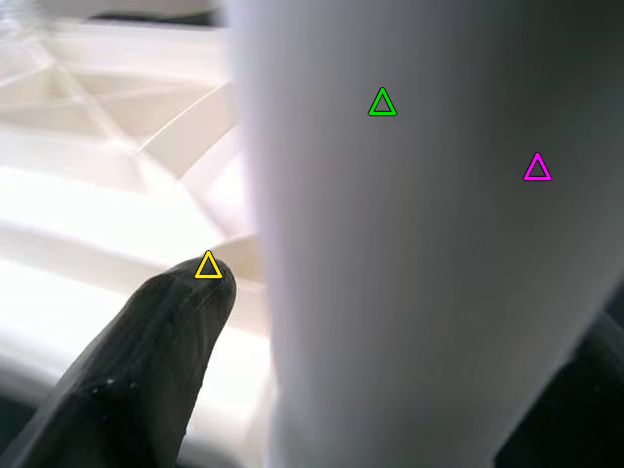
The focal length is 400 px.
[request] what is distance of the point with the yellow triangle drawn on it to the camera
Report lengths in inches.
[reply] About 3.5 inches from the camera.
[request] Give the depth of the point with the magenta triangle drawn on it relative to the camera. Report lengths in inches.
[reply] 2.6 inches or so.
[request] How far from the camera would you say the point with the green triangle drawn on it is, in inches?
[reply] Somewhere near 2.6 inches.
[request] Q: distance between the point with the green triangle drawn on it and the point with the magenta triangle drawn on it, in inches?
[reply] They're about 1.1 inches apart.
